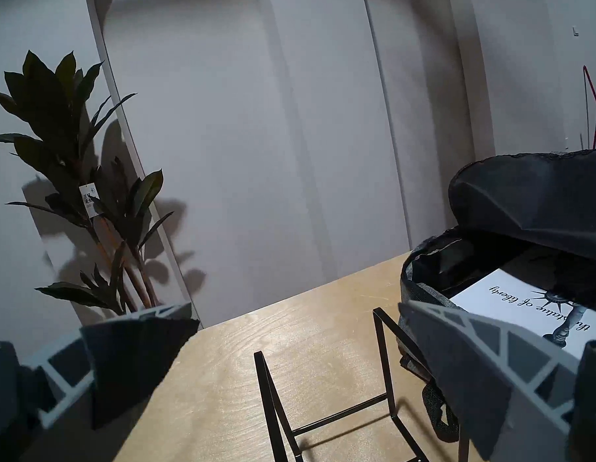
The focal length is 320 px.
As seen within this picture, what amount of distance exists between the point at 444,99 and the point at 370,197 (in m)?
0.908

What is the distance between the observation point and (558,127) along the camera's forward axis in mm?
2113

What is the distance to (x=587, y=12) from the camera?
227.1cm

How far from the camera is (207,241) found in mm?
1720

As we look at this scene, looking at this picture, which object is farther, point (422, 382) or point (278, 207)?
point (278, 207)

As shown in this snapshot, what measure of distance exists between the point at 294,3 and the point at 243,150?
29.79 inches

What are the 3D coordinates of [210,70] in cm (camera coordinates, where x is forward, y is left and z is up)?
(152.0, 44.0, 79.9)

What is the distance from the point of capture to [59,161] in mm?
1097

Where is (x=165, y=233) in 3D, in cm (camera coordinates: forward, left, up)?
(164.2, 69.2, -1.6)

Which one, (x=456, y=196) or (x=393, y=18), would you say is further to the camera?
(x=393, y=18)

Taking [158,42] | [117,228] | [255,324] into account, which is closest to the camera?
[255,324]

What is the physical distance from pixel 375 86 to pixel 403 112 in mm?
391

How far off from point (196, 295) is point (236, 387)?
144.1cm

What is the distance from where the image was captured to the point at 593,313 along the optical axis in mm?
296

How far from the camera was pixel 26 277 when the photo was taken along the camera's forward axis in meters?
1.435

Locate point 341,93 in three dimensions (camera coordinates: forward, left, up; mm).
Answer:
(1567, -219, 697)

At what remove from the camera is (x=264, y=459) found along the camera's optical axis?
309 mm

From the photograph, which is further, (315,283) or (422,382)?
(315,283)

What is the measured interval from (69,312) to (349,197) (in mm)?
1590

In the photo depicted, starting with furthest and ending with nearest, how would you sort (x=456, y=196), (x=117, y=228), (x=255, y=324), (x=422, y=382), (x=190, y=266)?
(x=190, y=266) → (x=117, y=228) → (x=255, y=324) → (x=456, y=196) → (x=422, y=382)

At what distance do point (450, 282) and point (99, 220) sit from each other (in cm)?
132.0

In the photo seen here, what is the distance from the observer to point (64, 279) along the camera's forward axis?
1.355 meters

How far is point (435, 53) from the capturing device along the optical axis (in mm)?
1882
